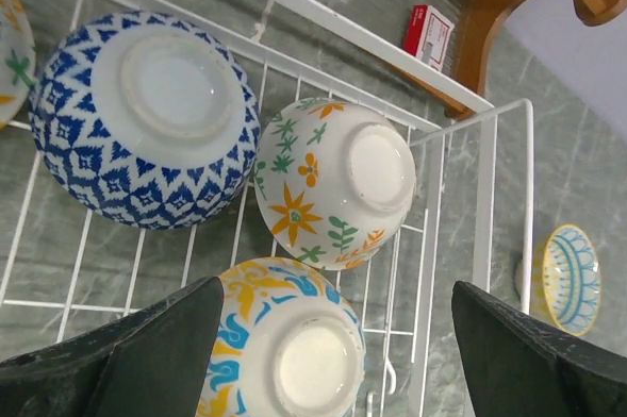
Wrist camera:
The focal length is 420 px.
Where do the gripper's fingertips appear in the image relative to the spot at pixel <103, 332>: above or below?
Above.
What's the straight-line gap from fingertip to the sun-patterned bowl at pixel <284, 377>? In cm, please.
Approx. 7.8 cm.
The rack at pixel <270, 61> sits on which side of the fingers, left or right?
Left.
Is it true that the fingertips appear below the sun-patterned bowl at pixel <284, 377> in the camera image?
No.
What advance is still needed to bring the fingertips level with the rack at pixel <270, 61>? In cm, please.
Approx. 23.0 cm.
